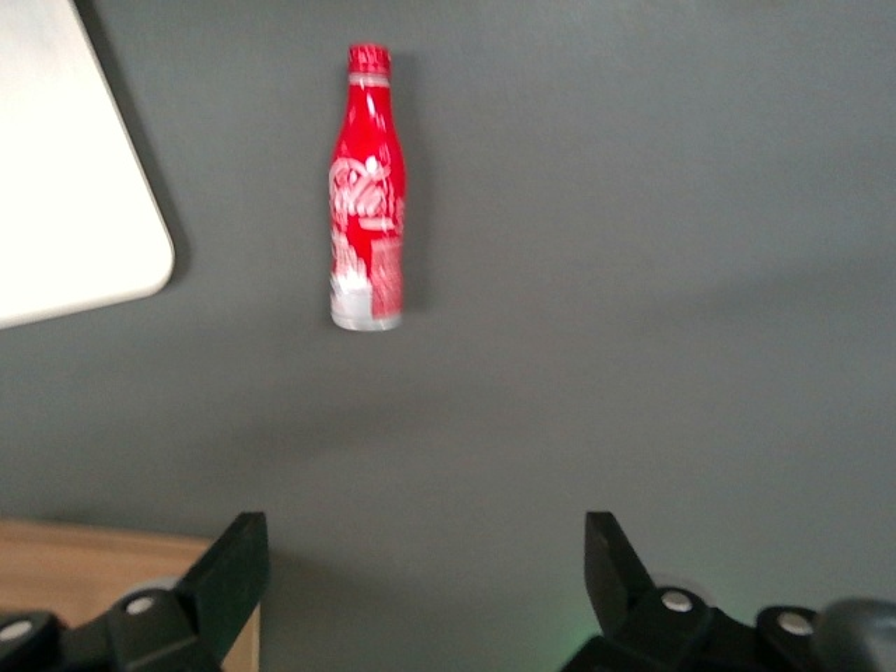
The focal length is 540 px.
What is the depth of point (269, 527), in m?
0.50
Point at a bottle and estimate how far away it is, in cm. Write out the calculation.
Position in the image: (368, 161)
Opposite edges: (367, 44), (367, 329)
Size in pixels = 329 − 44 = 285 px
True size ≈ 18.4 cm
Distance from the camera = focal length × true size / size in pixels = 540 × 18.4 / 285 = 34.9 cm
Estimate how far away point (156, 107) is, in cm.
37.4
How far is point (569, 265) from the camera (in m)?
0.42
